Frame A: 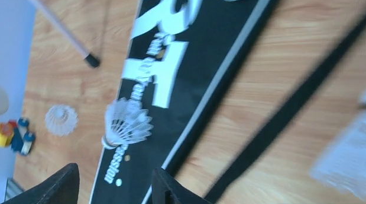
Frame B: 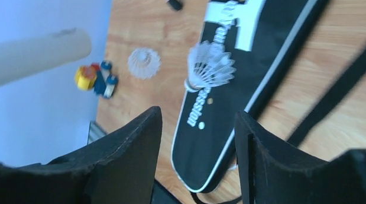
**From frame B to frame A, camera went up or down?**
up

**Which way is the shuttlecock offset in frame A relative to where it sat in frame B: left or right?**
left

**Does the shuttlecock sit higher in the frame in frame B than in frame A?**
yes

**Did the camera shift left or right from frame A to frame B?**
left

